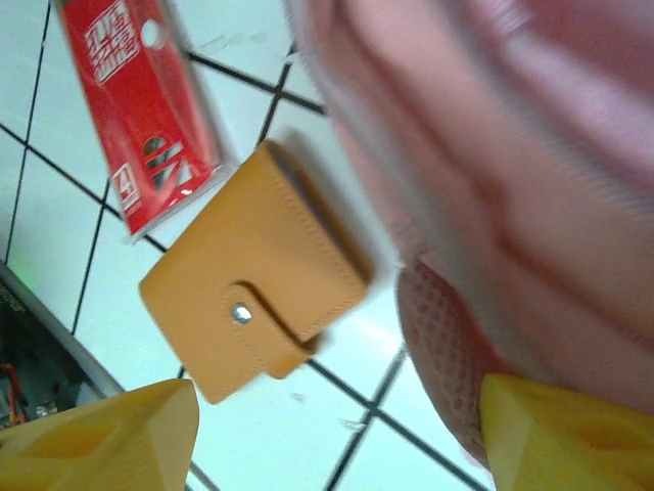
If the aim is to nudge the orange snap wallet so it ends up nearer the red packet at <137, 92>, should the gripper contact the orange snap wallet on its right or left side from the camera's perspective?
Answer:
right
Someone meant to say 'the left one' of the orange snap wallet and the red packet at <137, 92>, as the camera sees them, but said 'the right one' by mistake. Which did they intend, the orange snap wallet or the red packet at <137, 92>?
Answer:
the red packet
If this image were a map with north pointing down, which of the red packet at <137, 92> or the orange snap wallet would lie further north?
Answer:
the orange snap wallet
